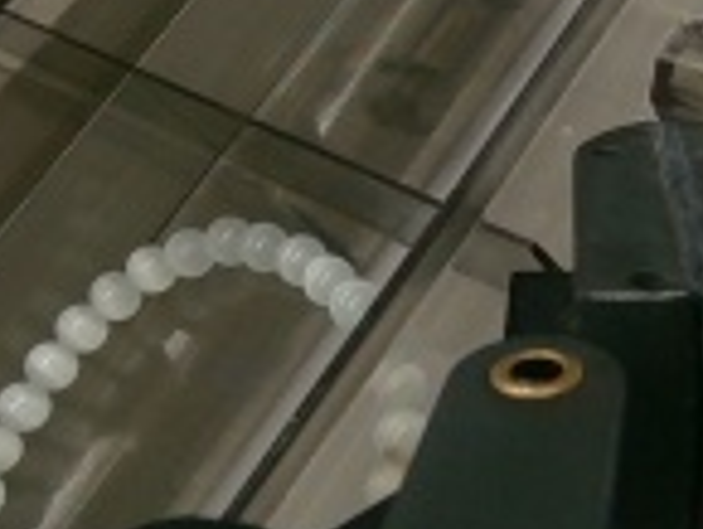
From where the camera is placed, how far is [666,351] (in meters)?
0.084

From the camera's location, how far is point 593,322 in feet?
0.275

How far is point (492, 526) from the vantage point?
63 millimetres

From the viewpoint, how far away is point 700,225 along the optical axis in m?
0.093

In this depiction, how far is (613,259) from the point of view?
0.292 ft
